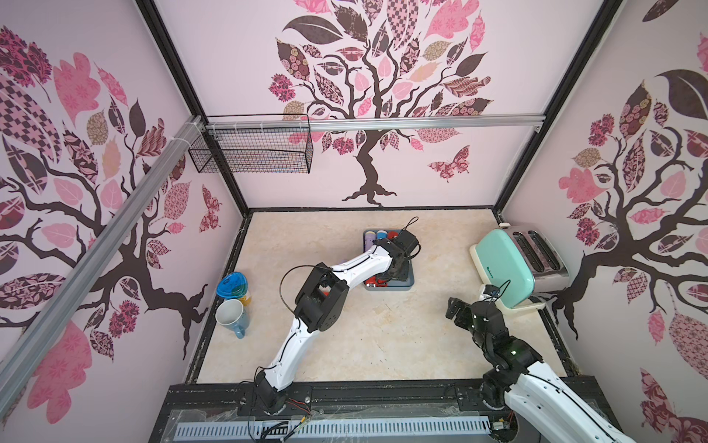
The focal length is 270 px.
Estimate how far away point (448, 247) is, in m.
1.112
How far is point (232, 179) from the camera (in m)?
1.108
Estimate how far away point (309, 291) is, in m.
0.589
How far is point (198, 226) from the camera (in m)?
0.940
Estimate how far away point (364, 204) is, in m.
1.259
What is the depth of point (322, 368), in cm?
81.1
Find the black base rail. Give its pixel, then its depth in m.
(462, 398), 0.745 m
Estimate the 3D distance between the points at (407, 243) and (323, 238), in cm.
45.5
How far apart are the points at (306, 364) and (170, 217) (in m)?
0.601
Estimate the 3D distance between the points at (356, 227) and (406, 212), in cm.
25.2
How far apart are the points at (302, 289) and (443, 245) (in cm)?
70.4
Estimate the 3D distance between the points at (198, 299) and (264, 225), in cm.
39.0
